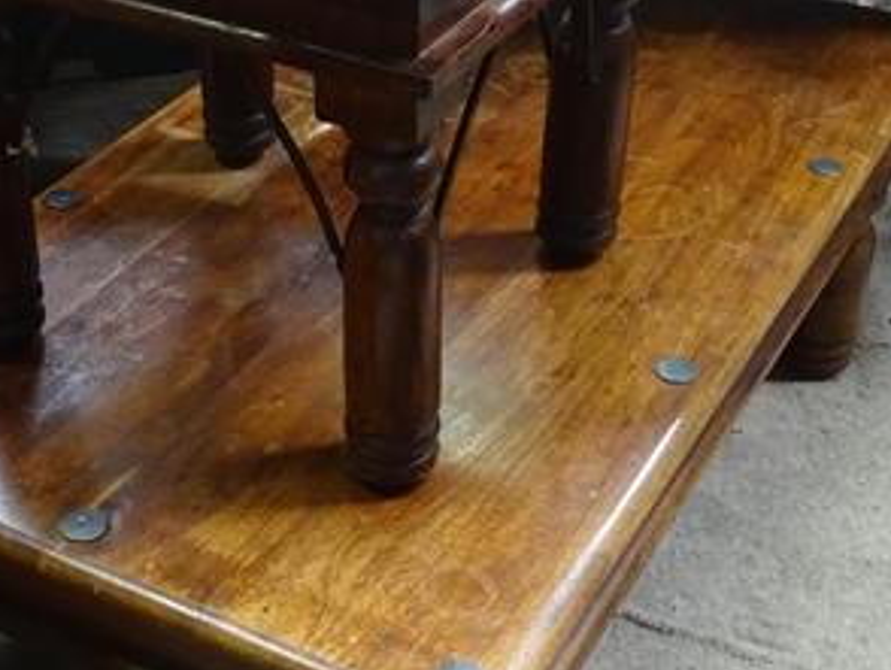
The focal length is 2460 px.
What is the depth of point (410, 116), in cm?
154.2
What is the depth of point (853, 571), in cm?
226.1
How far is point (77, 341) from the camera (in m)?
1.895
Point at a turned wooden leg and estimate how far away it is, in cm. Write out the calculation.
Position in the image: (392, 313)
Opposite edges: (392, 144), (392, 492)
Size in the image = 492 − 144 = 348 px
Physical size ≈ 23.2 cm
Depth = focal length × physical size ÷ size in the image = 2460 × 23.2 ÷ 348 = 164.0 cm
